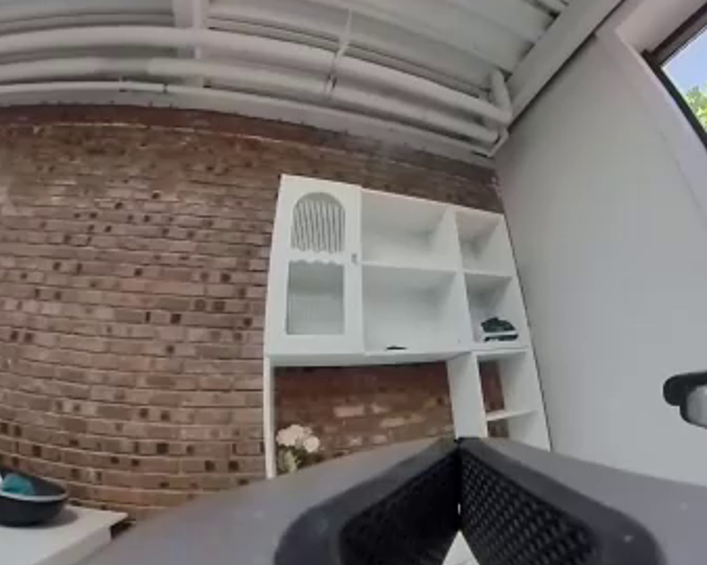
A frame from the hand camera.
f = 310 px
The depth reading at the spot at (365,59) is 1.67 m.
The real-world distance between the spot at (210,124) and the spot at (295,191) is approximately 0.88 m.
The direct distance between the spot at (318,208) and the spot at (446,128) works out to 0.96 m.
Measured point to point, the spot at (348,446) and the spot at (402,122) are 1.67 m apart.
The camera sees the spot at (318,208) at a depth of 1.21 m.
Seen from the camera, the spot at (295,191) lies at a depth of 1.20 m.
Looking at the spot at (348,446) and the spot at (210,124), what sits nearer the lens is the spot at (348,446).
